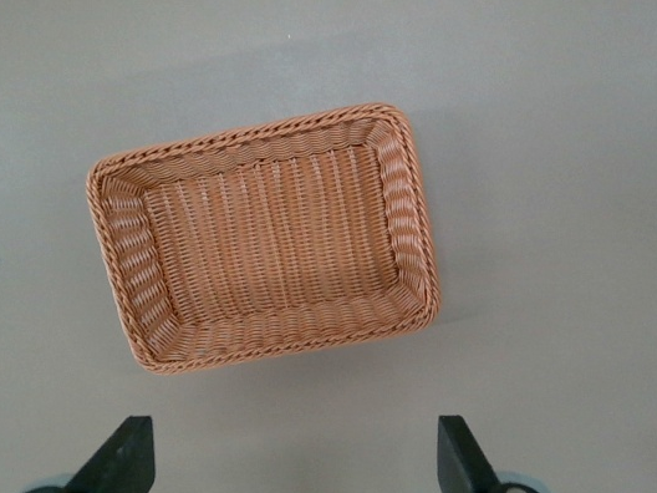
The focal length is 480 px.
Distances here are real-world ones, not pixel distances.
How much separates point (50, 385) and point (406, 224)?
0.478 meters

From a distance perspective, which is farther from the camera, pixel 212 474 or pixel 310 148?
pixel 212 474

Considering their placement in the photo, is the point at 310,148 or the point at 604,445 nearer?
the point at 310,148

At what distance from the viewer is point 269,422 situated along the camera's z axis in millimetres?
600

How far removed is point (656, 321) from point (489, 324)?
0.200 m

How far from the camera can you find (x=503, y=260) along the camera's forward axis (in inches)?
22.23

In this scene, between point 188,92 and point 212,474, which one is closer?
point 188,92

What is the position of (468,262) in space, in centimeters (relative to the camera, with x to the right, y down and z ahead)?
(16.4, 1.8, 56.5)

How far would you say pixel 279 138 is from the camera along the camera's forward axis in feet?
1.617

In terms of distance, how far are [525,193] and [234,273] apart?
0.349 meters

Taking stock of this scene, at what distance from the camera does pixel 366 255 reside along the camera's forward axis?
56.2 centimetres

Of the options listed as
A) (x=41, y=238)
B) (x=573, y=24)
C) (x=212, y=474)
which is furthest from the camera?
(x=212, y=474)

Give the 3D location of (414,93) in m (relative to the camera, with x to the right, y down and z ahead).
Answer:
(0.096, -0.170, 0.535)

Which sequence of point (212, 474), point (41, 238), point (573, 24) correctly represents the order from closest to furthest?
point (573, 24)
point (41, 238)
point (212, 474)

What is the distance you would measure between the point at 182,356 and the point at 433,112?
392 millimetres

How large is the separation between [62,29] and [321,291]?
0.412 meters

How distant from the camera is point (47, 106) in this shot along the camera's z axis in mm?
541

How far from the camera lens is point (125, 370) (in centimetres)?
59.1

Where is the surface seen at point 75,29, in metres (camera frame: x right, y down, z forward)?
(-0.280, -0.240, 0.527)

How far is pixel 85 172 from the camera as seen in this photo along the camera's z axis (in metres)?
0.553

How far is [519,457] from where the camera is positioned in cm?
60.4

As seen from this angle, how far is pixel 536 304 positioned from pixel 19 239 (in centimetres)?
61.9

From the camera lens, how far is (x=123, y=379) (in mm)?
593
